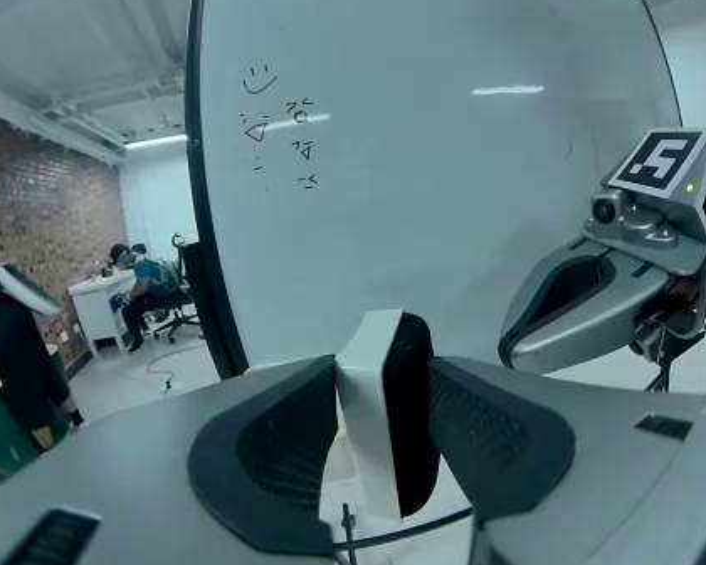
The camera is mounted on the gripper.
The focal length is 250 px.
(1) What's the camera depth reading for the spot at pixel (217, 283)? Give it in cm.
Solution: roughly 28.7 cm
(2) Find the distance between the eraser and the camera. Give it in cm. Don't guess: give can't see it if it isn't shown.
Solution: roughly 7.7 cm
